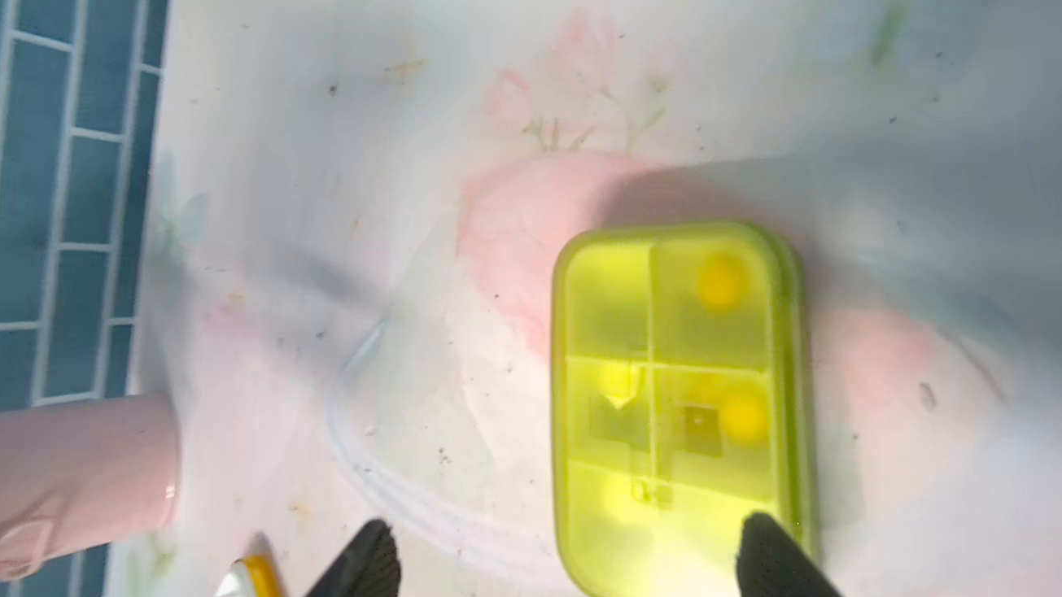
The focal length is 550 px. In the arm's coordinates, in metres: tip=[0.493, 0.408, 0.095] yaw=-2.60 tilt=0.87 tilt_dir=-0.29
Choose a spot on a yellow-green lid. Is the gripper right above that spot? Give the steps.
Yellow-green lid: pixel (678, 338)
Where the gripper would land: (693, 466)
Error right in the image ~ -0.002 m
Error up in the image ~ 0.029 m
Image right, in the arm's axes = (cos(yaw), sin(yaw)) = (cos(-2.60), sin(-2.60)) = (-0.857, -0.516)
Image up, in the arm's axes = (-sin(yaw), cos(yaw)) = (0.516, -0.857)
Move = error right * image right + error up * image up = -0.002 * (-0.857, -0.516) + 0.029 * (0.516, -0.857) = (0.017, -0.024) m
Goal = tip + move = (0.493, 0.408) + (0.017, -0.024) = (0.510, 0.384) m
Length of the move = sqrt(0.017**2 + (-0.024)**2) = 0.029 m
Lined up (within 0.02 m)? 0.029 >= 0.02, so no
